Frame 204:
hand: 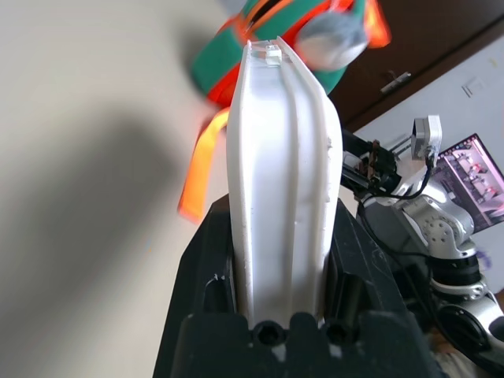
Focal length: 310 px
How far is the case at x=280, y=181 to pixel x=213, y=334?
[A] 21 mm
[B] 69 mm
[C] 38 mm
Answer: C
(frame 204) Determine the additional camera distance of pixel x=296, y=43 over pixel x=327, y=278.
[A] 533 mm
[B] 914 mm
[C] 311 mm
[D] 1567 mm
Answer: C
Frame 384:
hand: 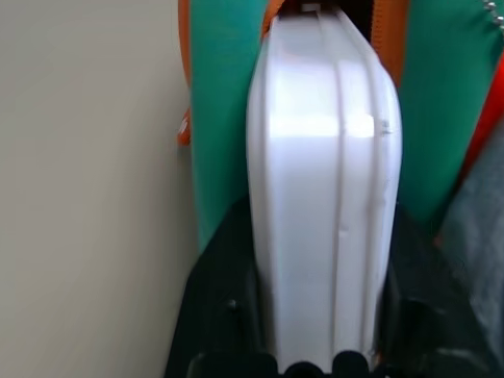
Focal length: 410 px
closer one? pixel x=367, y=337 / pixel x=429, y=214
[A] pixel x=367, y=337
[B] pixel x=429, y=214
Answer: A
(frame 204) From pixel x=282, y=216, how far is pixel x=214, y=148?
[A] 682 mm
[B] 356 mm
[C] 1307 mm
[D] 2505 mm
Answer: B
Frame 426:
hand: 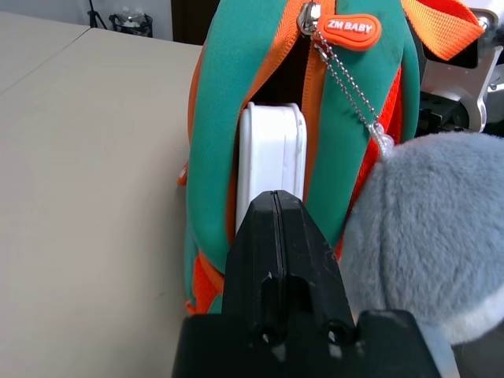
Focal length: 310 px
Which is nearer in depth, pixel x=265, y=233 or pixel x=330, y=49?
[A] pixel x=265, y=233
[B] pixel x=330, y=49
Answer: A
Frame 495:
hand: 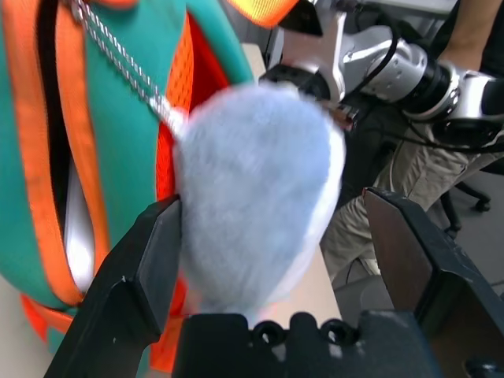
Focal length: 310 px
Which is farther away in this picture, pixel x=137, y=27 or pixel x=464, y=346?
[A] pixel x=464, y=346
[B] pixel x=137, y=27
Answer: B
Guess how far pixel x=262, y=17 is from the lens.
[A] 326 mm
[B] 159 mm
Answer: B
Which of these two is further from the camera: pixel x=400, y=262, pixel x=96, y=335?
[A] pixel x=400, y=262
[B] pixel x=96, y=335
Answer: A
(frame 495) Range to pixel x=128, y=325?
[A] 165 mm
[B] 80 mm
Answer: B
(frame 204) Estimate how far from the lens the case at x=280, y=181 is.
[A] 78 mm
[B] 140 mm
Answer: A
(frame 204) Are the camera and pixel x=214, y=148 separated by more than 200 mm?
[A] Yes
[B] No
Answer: A
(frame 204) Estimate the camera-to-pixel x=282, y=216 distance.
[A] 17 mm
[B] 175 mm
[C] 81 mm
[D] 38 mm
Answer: C
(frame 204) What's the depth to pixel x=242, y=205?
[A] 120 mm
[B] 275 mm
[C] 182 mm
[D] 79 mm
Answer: D
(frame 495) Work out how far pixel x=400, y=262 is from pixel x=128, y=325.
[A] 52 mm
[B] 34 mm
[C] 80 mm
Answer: C
